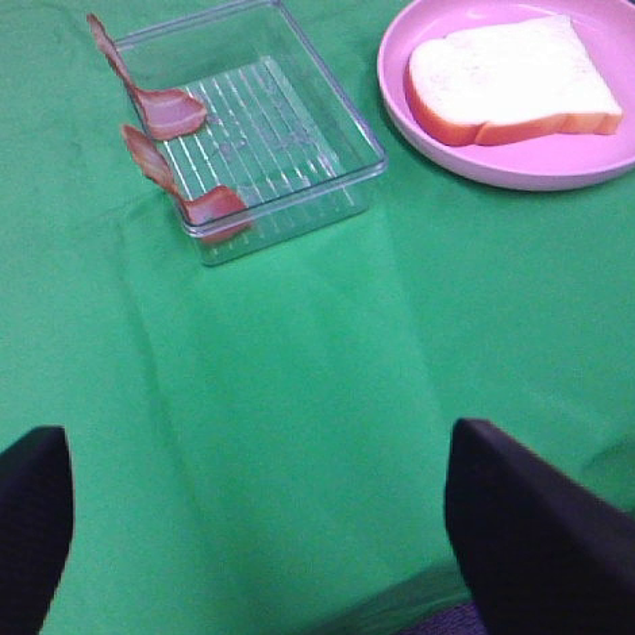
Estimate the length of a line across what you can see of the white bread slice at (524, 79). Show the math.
Real span ≈ 13.1 cm
Edge pixels: (406, 90), (598, 73)
Apparent span = √((598 - 406)² + (90 - 73)²) = 193 px
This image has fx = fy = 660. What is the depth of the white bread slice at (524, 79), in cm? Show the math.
Distance from the camera = focal length · real span / apparent span = 660 · 13.1 / 193 = 44.8 cm
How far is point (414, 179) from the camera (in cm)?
46.2
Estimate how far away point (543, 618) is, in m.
0.087
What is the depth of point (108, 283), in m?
0.430
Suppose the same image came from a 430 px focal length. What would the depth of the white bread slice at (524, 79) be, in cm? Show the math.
Distance from the camera = focal length · real span / apparent span = 430 · 13.1 / 193 = 29.2 cm
